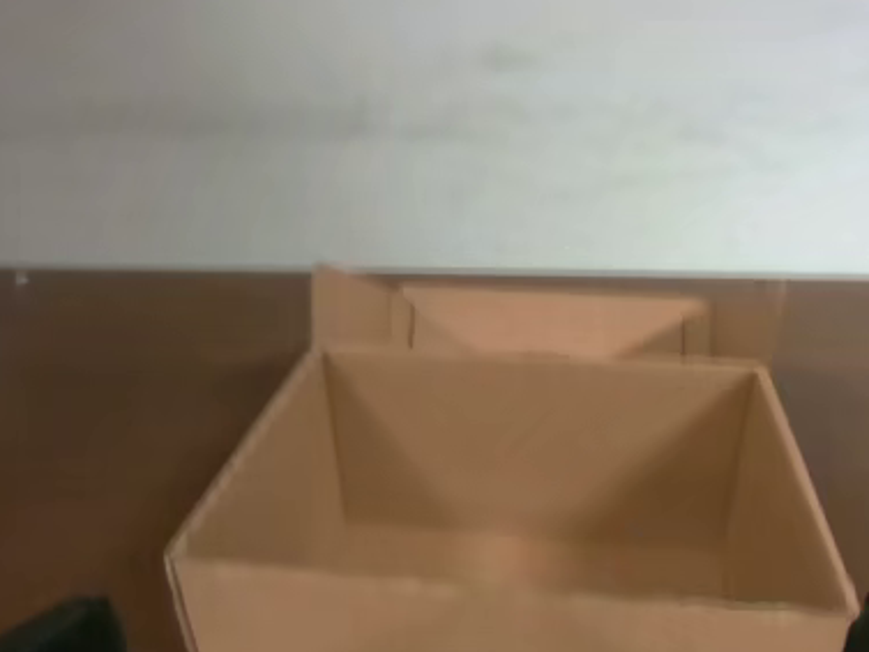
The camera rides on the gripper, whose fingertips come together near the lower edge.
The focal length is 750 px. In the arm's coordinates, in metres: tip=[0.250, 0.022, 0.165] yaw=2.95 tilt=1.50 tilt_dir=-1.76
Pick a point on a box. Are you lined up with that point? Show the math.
Box: pixel (508, 572)
Where the gripper would land if it went straight down: below the picture
Gap right in the picture: about 0.003 m
Gap up in the picture: about 0.188 m
Picture right, in the arm's axes = (cos(yaw), sin(yaw)) = (cos(2.95), sin(2.95)) = (-0.982, 0.190)
Picture up, in the arm's axes = (-sin(yaw), cos(yaw)) = (-0.190, -0.982)
Move = gap right * picture right + gap up * picture up = 0.003 * (-0.982, 0.190) + 0.188 * (-0.190, -0.982) = (-0.039, -0.184) m
Target = tip + move = (0.250, 0.022) + (-0.039, -0.184) = (0.211, -0.162) m
Distance to move = sqrt((-0.039)^2 + (-0.184)^2) = 0.188 m
Lined up (within 0.02 m)? 0.188 >= 0.02, so no
